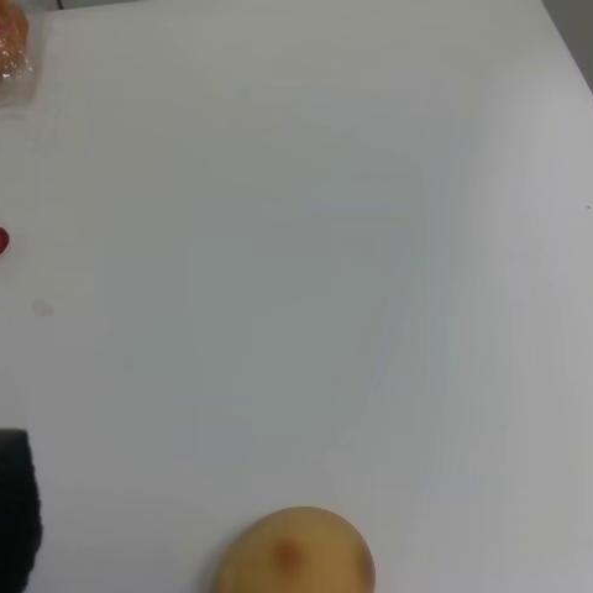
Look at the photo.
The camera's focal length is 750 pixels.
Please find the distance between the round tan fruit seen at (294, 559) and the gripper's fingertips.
20.6 cm
